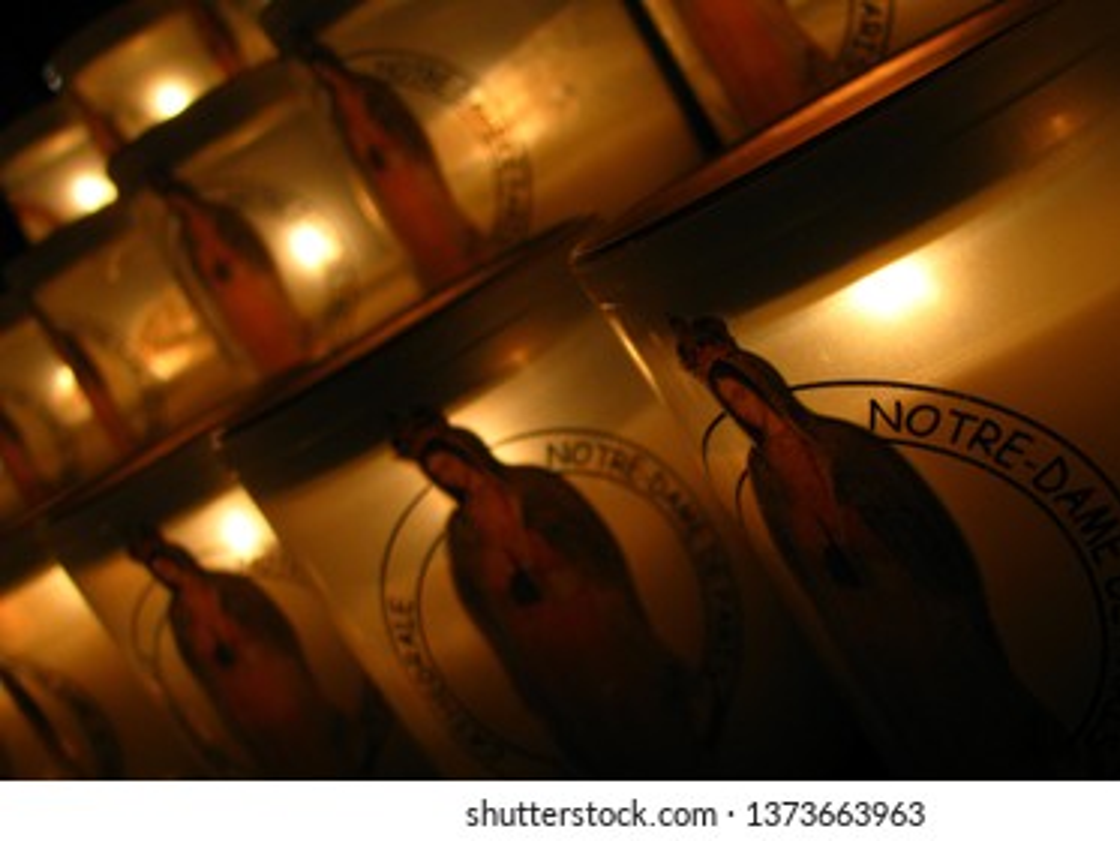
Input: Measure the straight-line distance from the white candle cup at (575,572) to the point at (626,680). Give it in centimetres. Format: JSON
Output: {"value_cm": 1.4}
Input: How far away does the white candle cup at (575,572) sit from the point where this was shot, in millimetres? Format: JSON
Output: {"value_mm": 234}
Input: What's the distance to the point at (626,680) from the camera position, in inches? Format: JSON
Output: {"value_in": 9.4}
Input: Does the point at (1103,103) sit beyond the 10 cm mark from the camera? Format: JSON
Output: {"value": true}
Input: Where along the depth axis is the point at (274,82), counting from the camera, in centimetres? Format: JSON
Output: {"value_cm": 29.0}
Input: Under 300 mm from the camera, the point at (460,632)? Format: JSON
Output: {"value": true}
